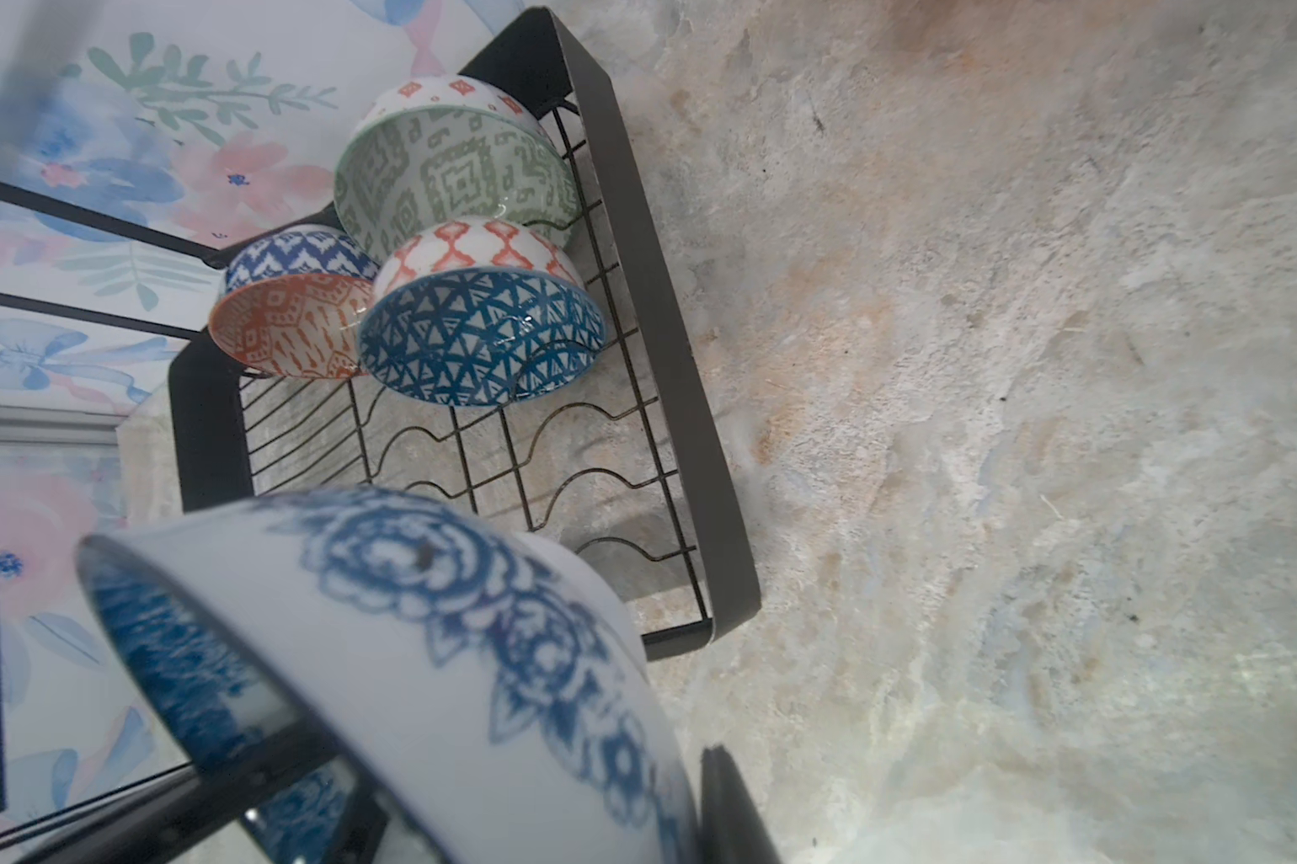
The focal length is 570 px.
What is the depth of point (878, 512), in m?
0.253
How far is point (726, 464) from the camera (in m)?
0.262
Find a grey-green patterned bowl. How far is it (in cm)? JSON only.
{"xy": [447, 152], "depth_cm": 26.0}
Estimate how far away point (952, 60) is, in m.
0.243
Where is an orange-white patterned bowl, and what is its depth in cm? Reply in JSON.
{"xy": [323, 272], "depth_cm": 30.2}
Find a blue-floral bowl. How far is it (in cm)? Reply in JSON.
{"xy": [453, 654], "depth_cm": 6.6}
